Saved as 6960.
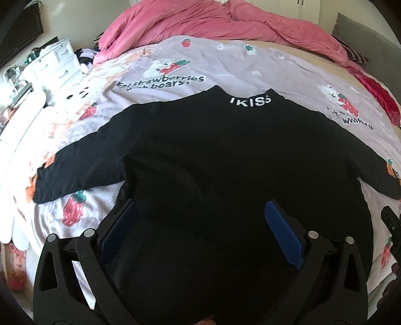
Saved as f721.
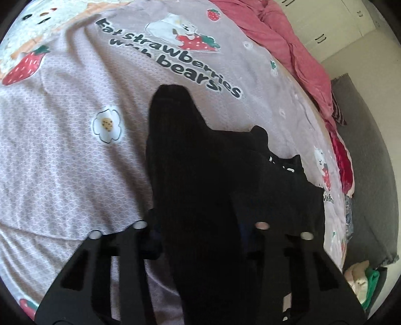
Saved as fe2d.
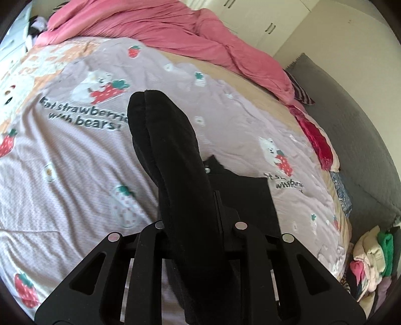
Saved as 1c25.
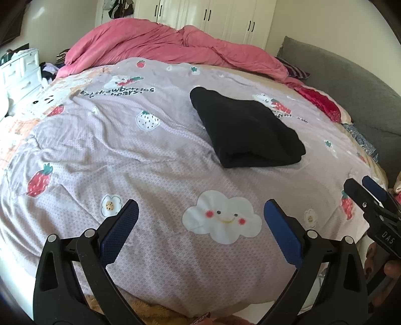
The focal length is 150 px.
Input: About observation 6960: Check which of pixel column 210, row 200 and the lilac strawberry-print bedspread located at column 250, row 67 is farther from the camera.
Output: The lilac strawberry-print bedspread located at column 250, row 67.
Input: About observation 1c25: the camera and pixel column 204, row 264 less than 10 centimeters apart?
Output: Nope.
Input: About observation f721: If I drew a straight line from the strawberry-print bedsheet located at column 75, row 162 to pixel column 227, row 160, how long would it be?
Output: Around 13.7 centimeters.
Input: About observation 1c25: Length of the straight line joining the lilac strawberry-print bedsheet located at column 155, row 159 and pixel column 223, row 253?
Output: Around 17.0 centimeters.
